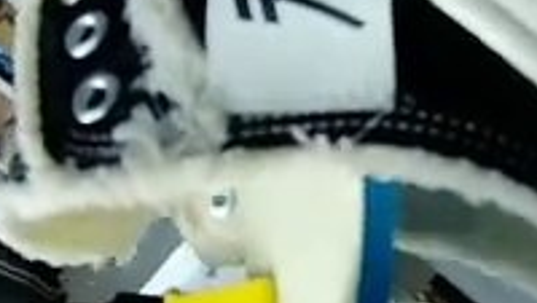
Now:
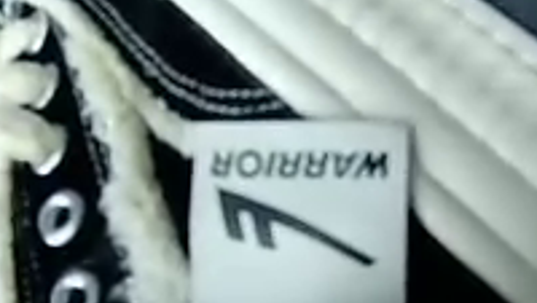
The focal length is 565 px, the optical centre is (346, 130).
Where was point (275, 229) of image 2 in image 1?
[278, 6]
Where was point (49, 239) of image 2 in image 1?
[74, 53]
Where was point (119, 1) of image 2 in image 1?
out of view
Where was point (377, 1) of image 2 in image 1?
out of view
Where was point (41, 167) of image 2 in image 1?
out of view
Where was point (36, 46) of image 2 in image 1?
out of view
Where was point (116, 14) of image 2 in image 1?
out of view
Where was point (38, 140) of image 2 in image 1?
out of view
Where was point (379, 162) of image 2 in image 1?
out of view
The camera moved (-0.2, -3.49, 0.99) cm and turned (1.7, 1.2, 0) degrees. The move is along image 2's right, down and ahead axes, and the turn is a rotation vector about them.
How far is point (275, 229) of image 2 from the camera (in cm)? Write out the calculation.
In image 1: (278, 6)
Lens distortion: small
Corrected for the turn = (278, 6) rotated by (-1.7, -1.2, 0) degrees = (266, 23)
Parallax in y = 23 − 229 = -206 px
Pixels from centre = 23 − 130 = -107 px
Depth = (focal length × move down − pixels from centre × move ahead) / parallax = (565 × (-3.49) − (-107) × 0.99) / (-206) = (-1971.85 − (-105.93)) / (-206) = -1865.92 / (-206) = 9.1 cm
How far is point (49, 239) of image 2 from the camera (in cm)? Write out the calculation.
In image 1: (74, 53)
Lens distortion: too large to triangulate
Estimated depth ≈ 10.0 cm
